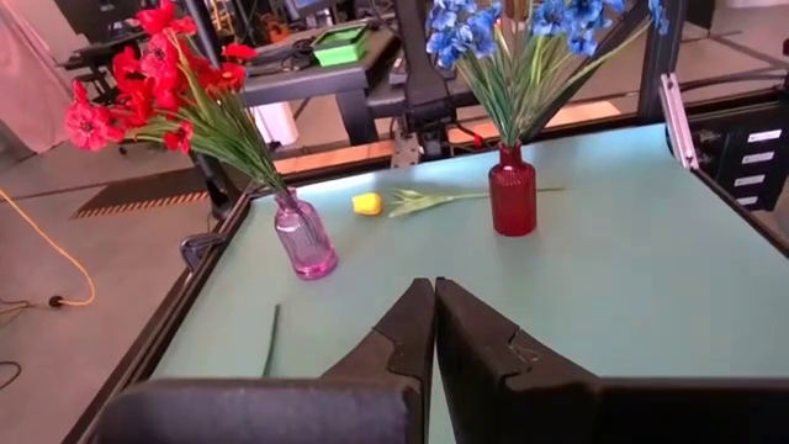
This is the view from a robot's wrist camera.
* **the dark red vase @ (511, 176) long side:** 5 in
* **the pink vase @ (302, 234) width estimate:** 2 in
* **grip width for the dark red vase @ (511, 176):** 2 in
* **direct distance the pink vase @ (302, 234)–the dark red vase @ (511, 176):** 11 in
